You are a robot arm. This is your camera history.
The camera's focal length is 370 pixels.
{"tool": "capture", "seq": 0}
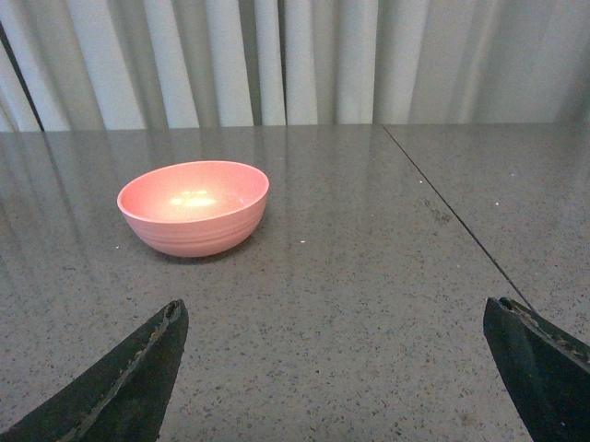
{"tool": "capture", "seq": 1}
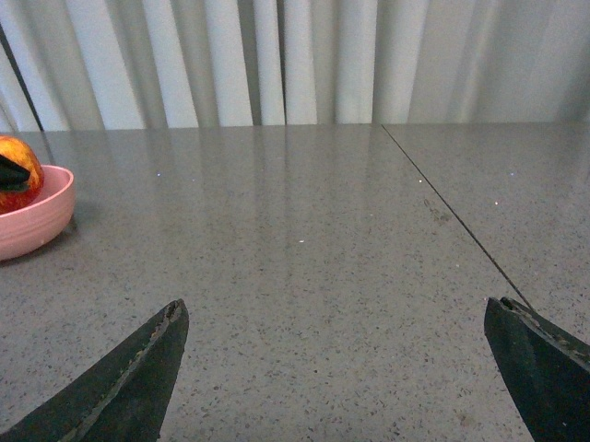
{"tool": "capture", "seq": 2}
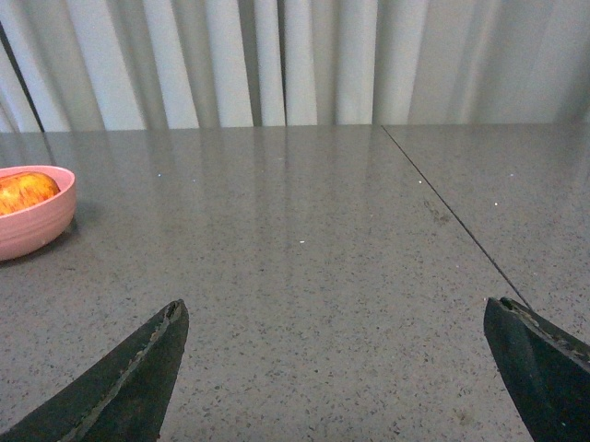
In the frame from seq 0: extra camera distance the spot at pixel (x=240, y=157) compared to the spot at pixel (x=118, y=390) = 502 mm.
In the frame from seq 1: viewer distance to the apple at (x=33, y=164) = 357 mm.
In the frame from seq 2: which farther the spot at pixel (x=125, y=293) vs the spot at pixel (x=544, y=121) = The spot at pixel (x=544, y=121).
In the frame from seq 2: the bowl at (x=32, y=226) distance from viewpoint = 318 mm.
